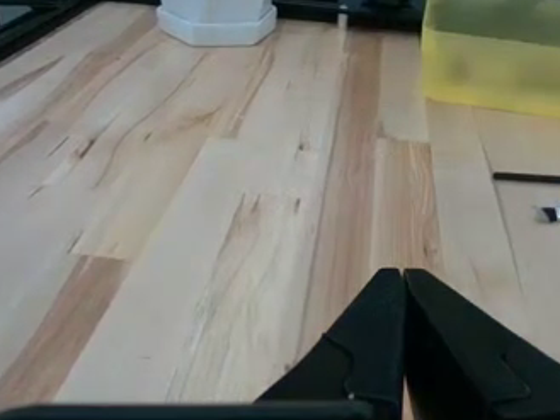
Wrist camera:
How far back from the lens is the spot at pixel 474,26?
Around 0.597 meters.
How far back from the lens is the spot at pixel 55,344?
Around 0.278 meters.
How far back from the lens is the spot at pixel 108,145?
Around 0.432 meters.
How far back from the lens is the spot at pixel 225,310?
Around 0.294 meters.
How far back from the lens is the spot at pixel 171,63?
Around 0.564 meters.
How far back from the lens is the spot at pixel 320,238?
Around 0.342 meters.
